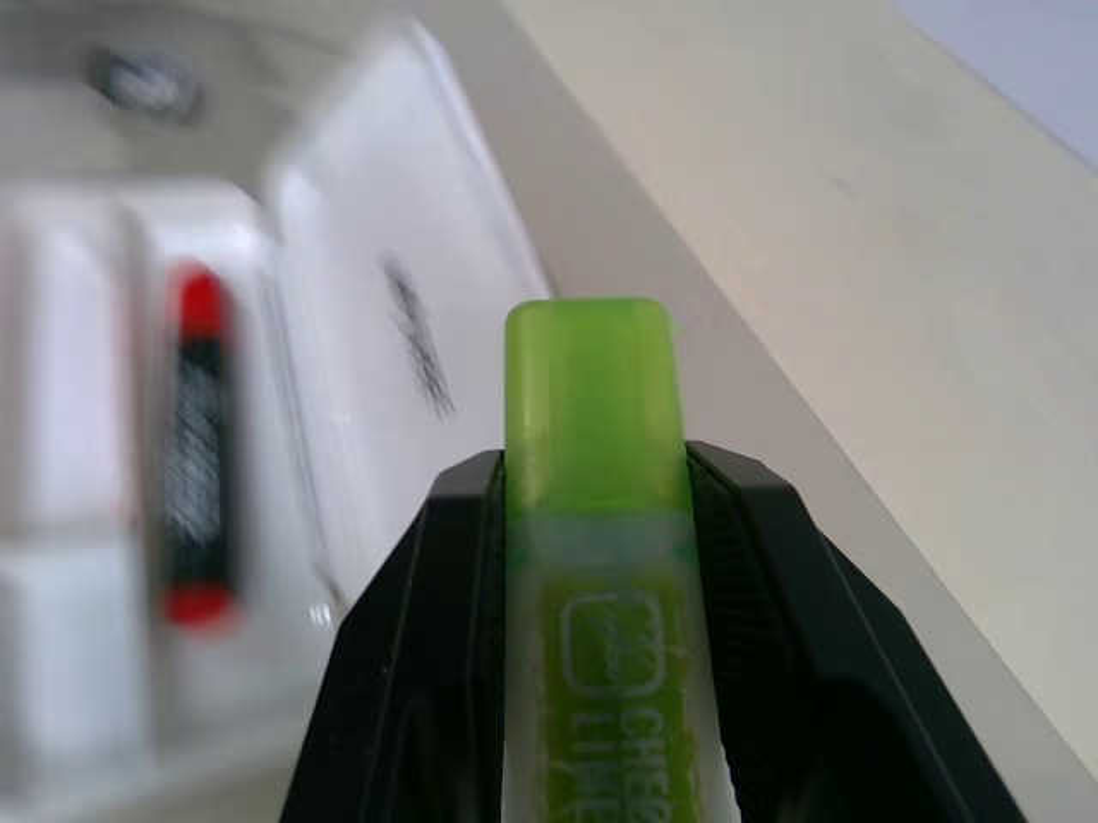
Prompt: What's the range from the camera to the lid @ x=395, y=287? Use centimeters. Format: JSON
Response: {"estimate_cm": 22.6}

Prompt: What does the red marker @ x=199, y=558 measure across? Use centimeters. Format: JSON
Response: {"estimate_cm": 1.8}

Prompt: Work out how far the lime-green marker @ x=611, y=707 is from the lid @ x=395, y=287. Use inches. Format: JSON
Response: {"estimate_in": 7.0}

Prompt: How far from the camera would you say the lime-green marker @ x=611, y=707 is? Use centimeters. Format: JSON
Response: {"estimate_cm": 7.2}

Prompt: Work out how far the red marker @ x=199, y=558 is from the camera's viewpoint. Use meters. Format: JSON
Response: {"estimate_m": 0.191}

